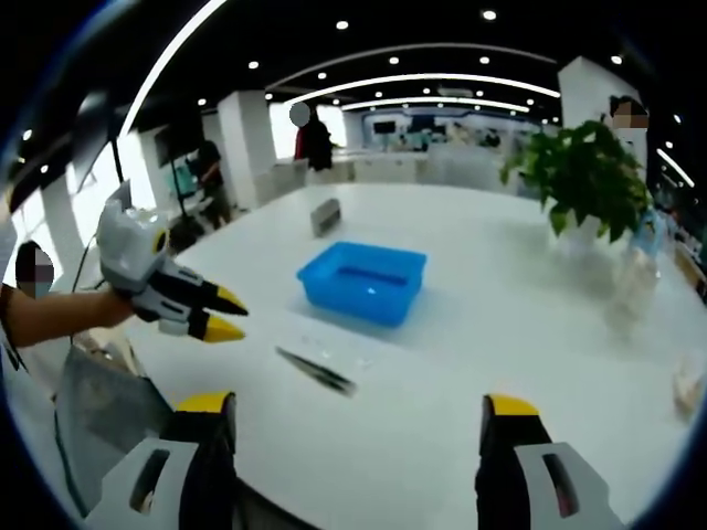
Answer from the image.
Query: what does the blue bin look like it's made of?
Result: It looks like it's made of plastic.
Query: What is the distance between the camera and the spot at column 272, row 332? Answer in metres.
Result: about 0.32 m
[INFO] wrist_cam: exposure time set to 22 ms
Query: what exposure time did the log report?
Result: 22 ms
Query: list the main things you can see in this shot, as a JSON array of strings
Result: ["blue tray", "tweezers", "white table", "leafy green plant", "small grey block-shaped object", "handheld gripper with yellow tips", "people", "ceiling lights"]
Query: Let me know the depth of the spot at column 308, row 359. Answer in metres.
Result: about 0.28 m
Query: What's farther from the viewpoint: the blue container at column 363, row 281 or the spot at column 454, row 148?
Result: the spot at column 454, row 148
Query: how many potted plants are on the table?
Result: There is one potted plant on the table.
